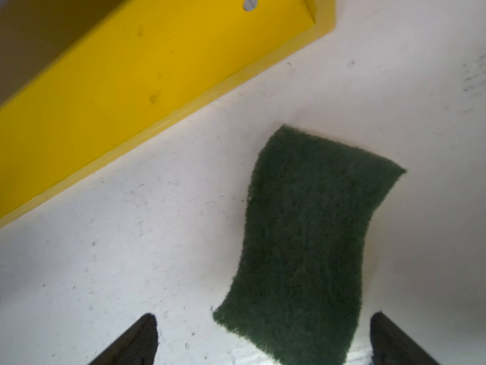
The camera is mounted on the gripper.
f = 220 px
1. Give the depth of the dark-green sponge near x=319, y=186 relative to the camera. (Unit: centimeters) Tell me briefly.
The z-distance from the camera to the dark-green sponge near x=319, y=186 is 11.9 cm.
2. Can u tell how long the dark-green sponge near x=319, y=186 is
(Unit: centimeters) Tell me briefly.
End to end, the dark-green sponge near x=319, y=186 spans about 11.4 cm.
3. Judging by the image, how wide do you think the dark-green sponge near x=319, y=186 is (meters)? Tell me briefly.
To fit around the dark-green sponge near x=319, y=186, the fingers should spread 0.064 m.
